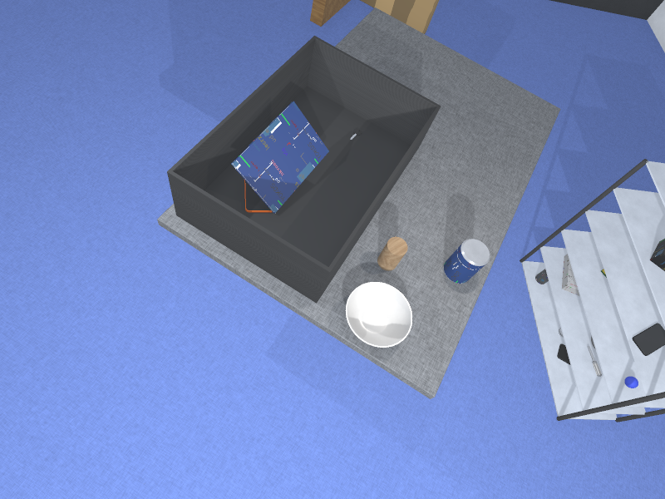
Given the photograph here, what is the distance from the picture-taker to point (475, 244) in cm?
105.8

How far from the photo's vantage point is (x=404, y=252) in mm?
1041

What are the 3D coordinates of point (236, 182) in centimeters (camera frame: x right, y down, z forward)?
(-24.8, -17.3, 114.1)

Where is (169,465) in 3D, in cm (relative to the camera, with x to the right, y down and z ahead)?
(-52.9, 69.9, 143.1)

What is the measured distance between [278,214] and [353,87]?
17.89 inches

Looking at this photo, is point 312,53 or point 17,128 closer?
point 312,53

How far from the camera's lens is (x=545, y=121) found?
4.928 feet

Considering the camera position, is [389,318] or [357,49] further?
[357,49]

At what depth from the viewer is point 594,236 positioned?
165.4 cm

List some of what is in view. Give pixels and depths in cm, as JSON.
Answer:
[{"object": "can", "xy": [466, 260], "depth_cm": 103.6}, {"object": "bowl", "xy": [379, 314], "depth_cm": 104.0}, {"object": "book", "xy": [281, 157], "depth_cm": 110.5}, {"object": "cylinder", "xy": [392, 254], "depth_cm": 103.4}]

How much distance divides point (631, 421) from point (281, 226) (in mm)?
1710

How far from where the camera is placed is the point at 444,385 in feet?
5.69

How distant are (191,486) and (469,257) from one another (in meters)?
1.14

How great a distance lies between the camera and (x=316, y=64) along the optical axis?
1.28m

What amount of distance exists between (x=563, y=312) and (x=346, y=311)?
1.25 metres

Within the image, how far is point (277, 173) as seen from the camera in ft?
3.61

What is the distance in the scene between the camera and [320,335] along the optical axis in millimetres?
1735
